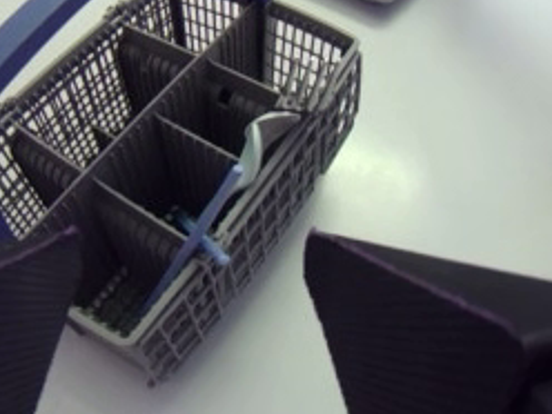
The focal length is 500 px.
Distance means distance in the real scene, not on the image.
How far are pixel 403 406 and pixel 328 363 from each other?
0.253 metres

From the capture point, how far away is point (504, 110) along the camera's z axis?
424 mm

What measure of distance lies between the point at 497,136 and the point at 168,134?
289 mm

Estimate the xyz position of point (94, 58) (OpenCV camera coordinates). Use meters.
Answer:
(-0.115, -0.093, 0.297)

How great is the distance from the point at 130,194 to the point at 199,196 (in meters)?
0.044

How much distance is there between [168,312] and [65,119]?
162mm

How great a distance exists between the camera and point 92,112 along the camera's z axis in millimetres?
323

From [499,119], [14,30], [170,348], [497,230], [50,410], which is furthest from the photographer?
[499,119]

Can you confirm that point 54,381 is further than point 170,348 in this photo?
Yes

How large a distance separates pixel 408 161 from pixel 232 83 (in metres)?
0.171

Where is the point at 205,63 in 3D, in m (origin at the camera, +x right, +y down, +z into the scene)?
(-0.040, -0.084, 0.285)

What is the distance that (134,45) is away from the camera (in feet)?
1.019

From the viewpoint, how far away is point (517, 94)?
17.06 inches

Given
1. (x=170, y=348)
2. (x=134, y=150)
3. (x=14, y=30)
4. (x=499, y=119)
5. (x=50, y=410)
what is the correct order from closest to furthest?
1. (x=14, y=30)
2. (x=170, y=348)
3. (x=134, y=150)
4. (x=50, y=410)
5. (x=499, y=119)

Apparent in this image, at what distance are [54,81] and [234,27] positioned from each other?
0.380ft

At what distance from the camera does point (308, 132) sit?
261 millimetres

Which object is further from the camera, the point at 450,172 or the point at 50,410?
the point at 450,172

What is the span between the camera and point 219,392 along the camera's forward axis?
0.987 ft

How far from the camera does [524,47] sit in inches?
18.37

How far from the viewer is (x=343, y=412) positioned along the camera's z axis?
29.8 centimetres

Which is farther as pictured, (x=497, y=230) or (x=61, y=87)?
(x=497, y=230)

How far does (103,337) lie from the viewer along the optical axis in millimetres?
203

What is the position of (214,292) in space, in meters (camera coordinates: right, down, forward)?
(-0.030, 0.044, 0.255)
